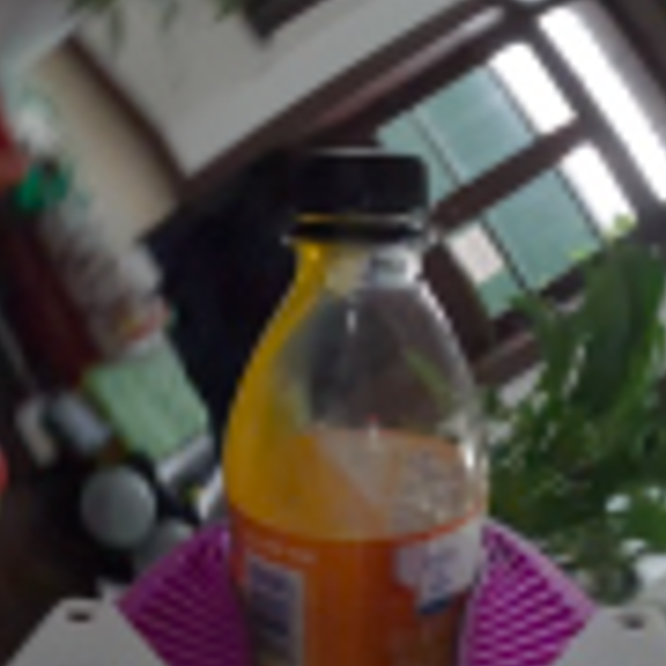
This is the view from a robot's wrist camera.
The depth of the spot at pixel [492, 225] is 366 cm.
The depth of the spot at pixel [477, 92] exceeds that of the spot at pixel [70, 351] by 311 cm.
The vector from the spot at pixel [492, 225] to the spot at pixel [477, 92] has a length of 81 cm.
